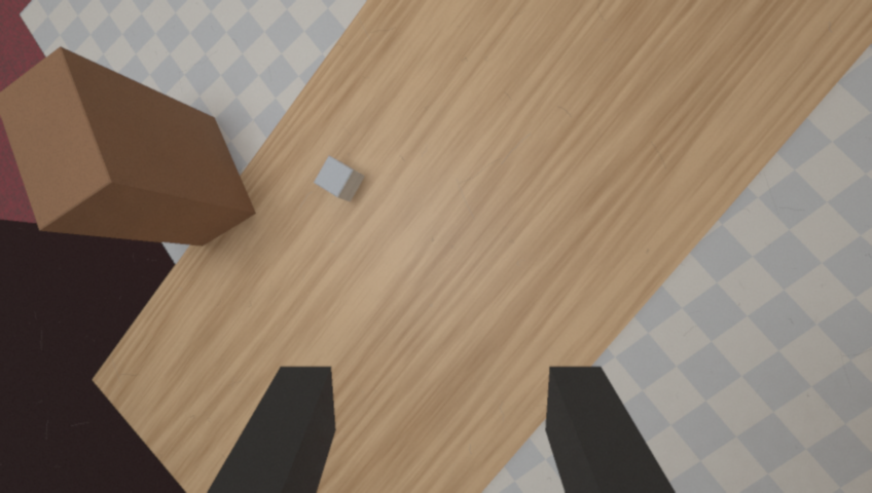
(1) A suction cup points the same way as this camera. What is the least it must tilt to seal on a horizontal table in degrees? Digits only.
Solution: 16
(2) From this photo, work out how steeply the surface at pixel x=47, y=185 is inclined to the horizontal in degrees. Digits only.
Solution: 0
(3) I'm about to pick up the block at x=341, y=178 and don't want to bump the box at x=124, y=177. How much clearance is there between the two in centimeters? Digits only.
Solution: 7
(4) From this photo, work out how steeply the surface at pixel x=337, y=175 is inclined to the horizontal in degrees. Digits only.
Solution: 0
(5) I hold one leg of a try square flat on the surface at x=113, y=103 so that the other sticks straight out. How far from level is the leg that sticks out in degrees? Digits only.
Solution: 0
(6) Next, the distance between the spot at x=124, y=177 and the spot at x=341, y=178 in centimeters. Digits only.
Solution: 15
